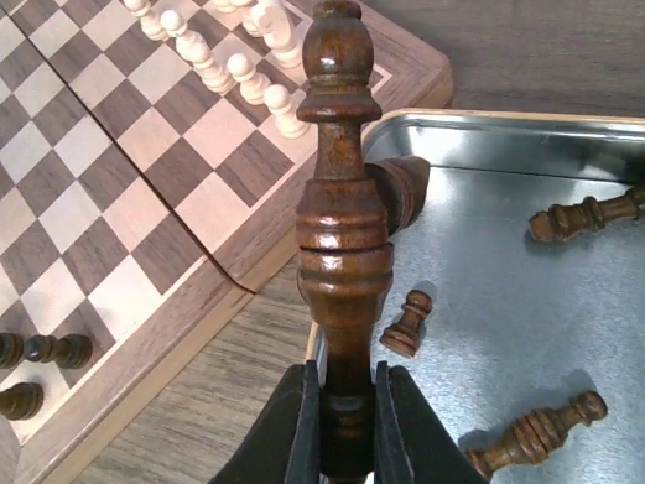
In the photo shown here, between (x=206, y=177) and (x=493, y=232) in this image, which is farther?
(x=206, y=177)

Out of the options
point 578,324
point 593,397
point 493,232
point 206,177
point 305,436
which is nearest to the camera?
point 305,436

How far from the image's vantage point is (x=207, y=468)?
225mm

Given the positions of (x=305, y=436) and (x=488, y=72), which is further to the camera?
(x=488, y=72)

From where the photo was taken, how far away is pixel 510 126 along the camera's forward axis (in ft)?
0.571

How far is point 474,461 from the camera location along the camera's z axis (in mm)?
182

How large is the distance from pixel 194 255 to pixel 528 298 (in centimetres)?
15.0

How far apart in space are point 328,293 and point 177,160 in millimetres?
189

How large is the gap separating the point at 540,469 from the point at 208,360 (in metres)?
0.152

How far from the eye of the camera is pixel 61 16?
311 millimetres

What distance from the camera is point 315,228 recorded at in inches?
3.21

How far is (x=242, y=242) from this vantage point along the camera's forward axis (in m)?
0.223

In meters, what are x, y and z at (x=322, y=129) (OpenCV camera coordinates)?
(0.000, -0.019, 0.081)

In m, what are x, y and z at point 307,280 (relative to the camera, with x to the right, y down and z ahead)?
(-0.003, 0.007, 0.085)

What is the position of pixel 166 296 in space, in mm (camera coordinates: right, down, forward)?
(-72, 25, 227)

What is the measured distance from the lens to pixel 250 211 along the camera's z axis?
0.227 metres

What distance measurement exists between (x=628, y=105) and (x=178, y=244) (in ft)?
0.723

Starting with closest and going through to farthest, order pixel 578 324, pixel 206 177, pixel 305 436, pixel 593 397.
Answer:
pixel 305 436, pixel 593 397, pixel 578 324, pixel 206 177

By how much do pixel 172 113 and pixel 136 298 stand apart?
100 mm

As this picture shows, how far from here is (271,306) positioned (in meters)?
0.238

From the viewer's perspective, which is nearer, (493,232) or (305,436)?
(305,436)

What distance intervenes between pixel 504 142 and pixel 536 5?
0.110 m

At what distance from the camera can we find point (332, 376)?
3.51 inches
